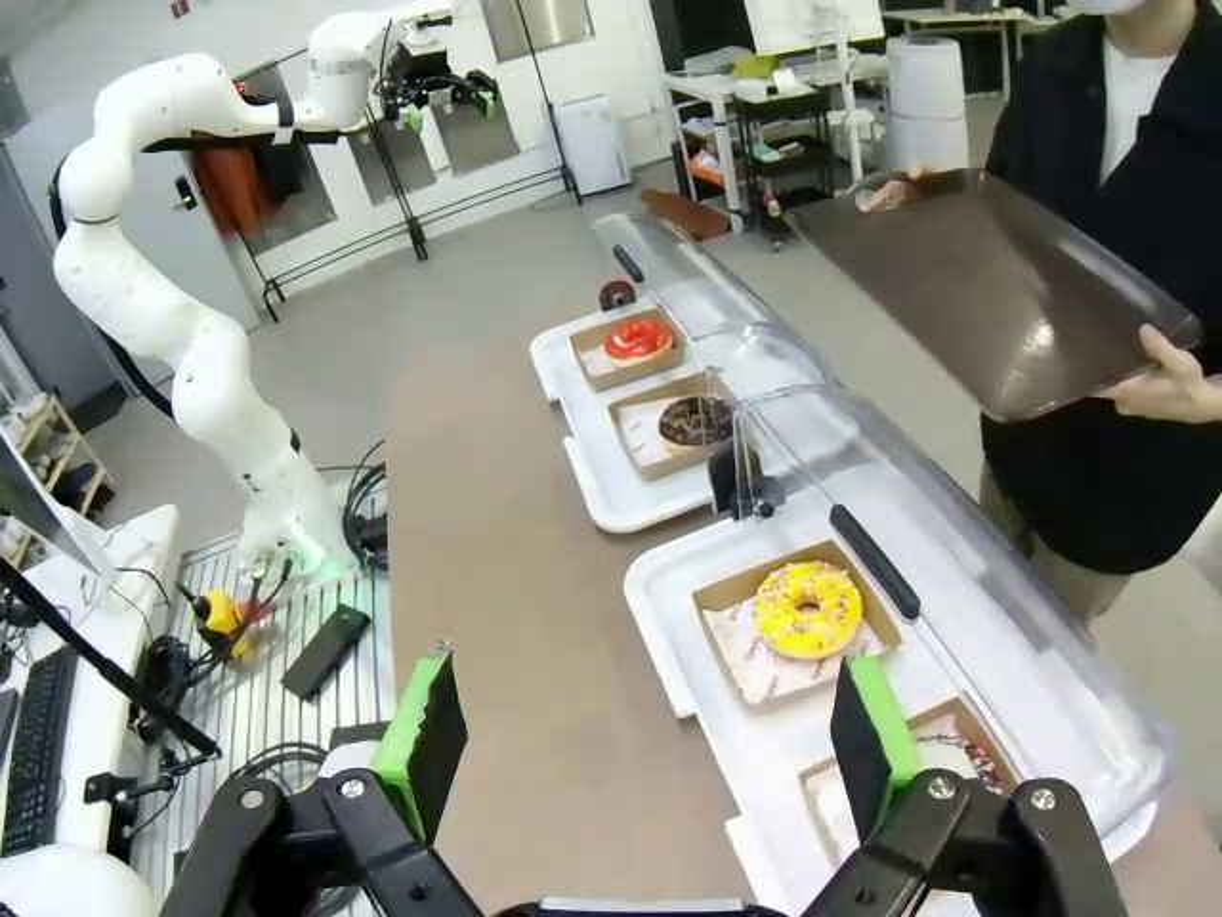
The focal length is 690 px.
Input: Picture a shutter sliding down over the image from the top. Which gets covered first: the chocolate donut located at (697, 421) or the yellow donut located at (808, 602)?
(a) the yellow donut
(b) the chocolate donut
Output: b
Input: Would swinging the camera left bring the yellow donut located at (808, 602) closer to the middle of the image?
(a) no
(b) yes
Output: a
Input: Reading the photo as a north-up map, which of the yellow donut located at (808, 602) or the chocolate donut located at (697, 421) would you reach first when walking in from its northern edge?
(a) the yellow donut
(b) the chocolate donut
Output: b
